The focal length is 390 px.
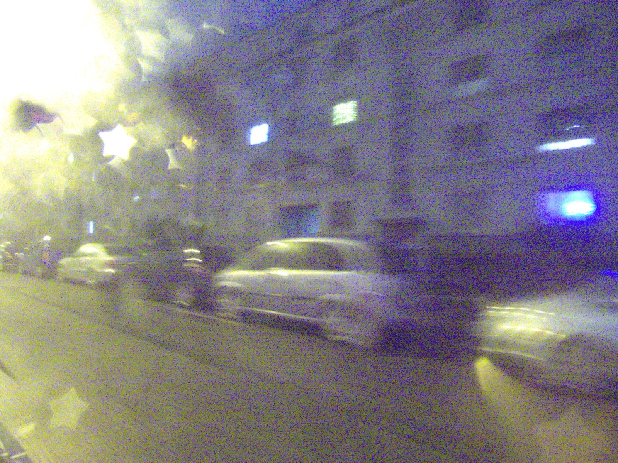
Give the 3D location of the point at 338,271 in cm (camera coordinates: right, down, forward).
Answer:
(44, 58, 571)

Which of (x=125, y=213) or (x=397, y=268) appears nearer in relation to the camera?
(x=397, y=268)

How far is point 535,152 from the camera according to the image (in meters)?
16.0

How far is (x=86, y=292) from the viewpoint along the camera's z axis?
1069 cm

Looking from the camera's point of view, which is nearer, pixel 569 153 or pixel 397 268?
pixel 397 268

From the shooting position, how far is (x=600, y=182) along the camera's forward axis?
1465 centimetres

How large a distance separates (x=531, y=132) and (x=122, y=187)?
3640 cm

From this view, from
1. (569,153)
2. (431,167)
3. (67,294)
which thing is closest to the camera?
(67,294)

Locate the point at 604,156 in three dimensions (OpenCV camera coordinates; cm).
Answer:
(1082, -270, 1462)

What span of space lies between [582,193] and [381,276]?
46.0ft

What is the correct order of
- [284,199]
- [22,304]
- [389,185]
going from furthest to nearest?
[284,199] > [389,185] > [22,304]

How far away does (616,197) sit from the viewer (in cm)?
1436

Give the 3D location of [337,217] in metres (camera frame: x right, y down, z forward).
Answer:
(1.61, -0.81, 22.18)

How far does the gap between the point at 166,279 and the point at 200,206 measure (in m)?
22.8

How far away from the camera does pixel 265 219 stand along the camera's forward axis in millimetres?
25591

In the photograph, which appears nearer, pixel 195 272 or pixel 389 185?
pixel 195 272

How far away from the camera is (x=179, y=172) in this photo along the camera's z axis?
32.4 metres

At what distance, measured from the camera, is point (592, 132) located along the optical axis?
14.9 meters

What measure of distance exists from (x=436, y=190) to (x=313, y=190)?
744 cm

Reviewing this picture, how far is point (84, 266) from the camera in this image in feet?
40.6

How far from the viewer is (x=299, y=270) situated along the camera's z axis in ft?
20.2

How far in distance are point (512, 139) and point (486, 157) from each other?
3.96 feet

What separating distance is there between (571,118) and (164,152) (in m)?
31.9
